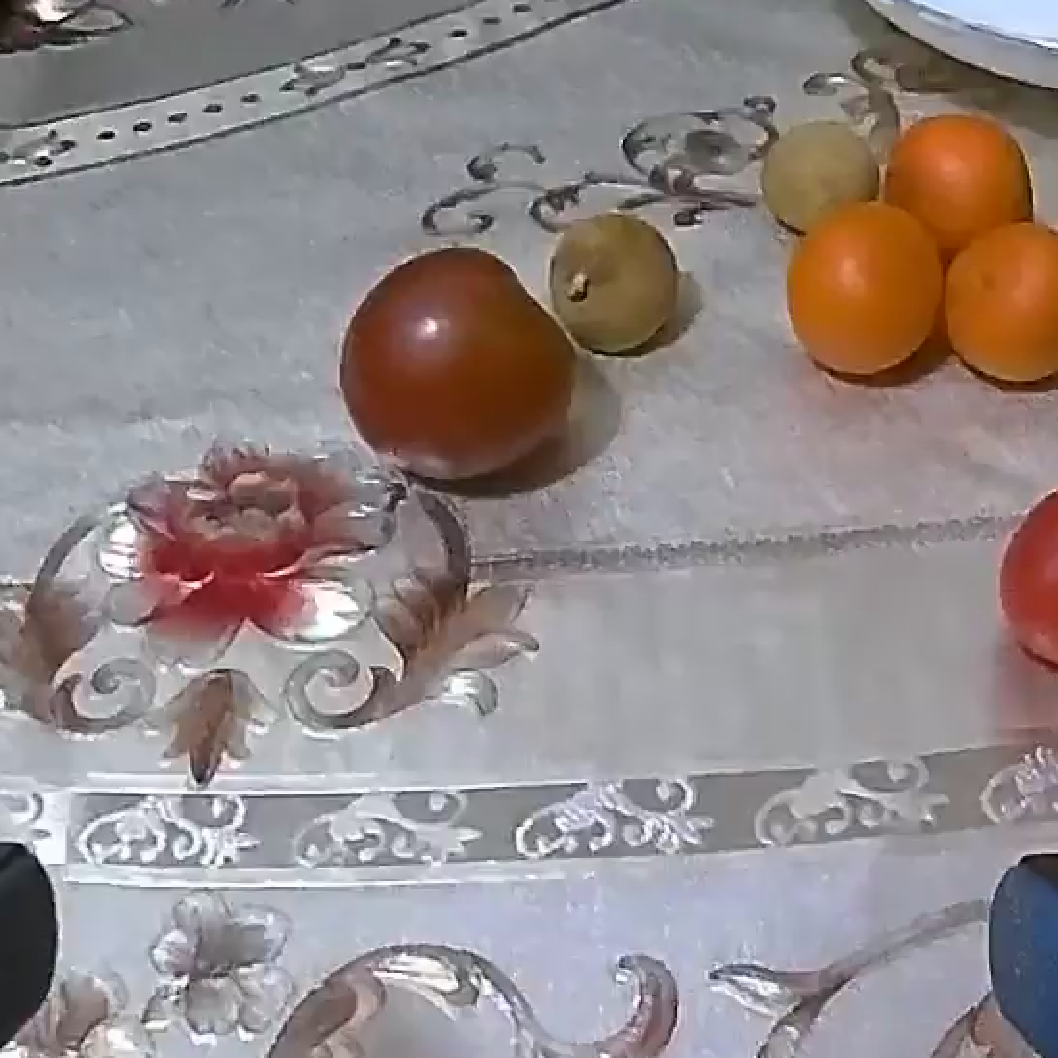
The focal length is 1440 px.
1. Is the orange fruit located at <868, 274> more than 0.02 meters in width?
yes
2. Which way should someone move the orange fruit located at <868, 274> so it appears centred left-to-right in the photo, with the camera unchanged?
left
